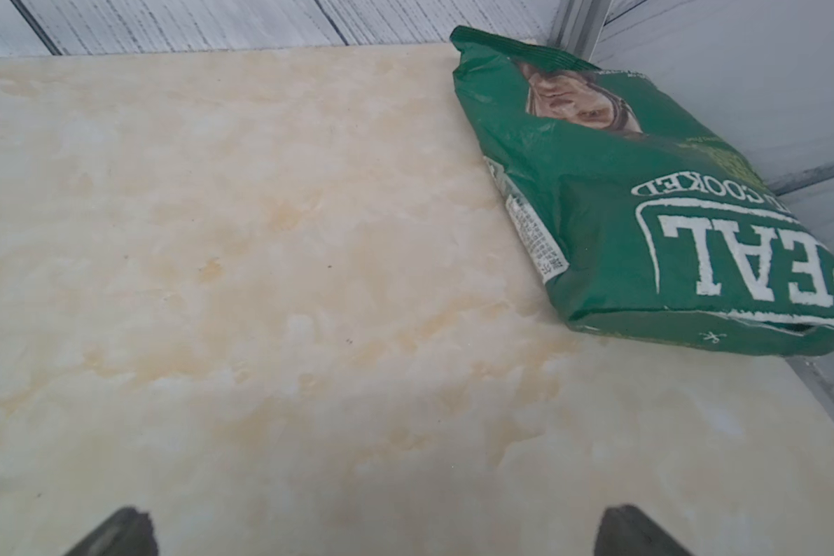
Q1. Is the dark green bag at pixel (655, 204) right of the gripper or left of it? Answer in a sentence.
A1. Measured against the claw, the dark green bag at pixel (655, 204) lies right.

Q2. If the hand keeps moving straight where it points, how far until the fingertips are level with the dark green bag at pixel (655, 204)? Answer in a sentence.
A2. Ignoring sideways offset, the dark green bag at pixel (655, 204) is ahead of the fingertips along the gripper's pointing direction by 129 millimeters.

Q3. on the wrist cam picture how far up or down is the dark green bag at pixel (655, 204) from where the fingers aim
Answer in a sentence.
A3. Measured in the wrist cam image, the dark green bag at pixel (655, 204)'s vertical distance from the end effector's aim line is 8 millimeters up.

